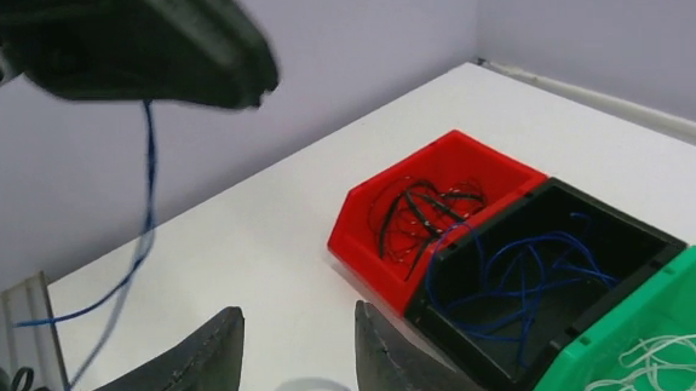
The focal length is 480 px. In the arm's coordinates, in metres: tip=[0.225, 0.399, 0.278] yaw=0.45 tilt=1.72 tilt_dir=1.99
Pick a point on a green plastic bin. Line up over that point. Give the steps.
Green plastic bin: at (663, 308)
Where the gripper would land: (298, 315)
Offset right in the picture ≈ 0.224 m
Offset up in the picture ≈ 0.135 m
Picture right, in the arm's axes = (cos(yaw), sin(yaw)) = (cos(0.45), sin(0.45)) = (0.900, 0.435)
Picture up, in the arm's axes = (-sin(yaw), cos(yaw)) = (-0.435, 0.900)
Move = offset right · picture right + offset up · picture up = 0.224 · (0.900, 0.435) + 0.135 · (-0.435, 0.900) = (0.143, 0.219) m
Target = tip + move = (0.225, 0.399) + (0.143, 0.219) = (0.368, 0.618) m
Distance to move = √(0.143² + 0.219²) = 0.262 m
Lined up before moving (within 0.02 m)? 0.262 ≥ 0.02, so no
